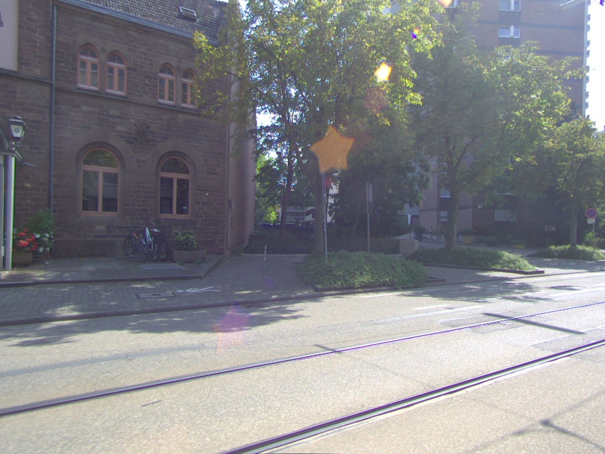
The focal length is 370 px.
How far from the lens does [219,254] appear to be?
14.2m

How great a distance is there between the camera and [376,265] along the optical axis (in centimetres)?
1107

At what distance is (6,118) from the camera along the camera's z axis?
10860 mm

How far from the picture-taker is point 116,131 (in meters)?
12.8

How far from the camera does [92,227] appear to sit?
1240 cm

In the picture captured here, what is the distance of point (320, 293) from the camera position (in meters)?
9.30

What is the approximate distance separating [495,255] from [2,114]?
18.4 metres

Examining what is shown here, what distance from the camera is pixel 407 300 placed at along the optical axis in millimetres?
8140

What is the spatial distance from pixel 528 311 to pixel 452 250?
10.7 meters

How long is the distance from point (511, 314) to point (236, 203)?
16913 millimetres

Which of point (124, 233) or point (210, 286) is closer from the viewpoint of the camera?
point (210, 286)

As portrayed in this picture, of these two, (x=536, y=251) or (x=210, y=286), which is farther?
(x=536, y=251)

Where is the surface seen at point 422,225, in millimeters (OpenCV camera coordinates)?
(13815, -154, 43080)

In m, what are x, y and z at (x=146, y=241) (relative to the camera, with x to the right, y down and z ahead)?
(-5.21, 0.47, 12.34)

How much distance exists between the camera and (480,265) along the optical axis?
15704 millimetres

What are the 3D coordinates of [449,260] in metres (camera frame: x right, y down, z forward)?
(6.60, 1.46, 16.81)

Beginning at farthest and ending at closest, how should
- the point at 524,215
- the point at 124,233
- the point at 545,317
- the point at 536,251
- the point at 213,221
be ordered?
the point at 524,215 > the point at 536,251 > the point at 213,221 > the point at 124,233 > the point at 545,317

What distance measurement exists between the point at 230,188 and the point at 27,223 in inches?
342

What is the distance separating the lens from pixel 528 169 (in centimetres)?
2778

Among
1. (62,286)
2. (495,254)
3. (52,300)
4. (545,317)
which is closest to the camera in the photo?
(545,317)

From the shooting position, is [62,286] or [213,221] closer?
[62,286]

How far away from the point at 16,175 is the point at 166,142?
4636 mm

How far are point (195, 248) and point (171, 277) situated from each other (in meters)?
2.49
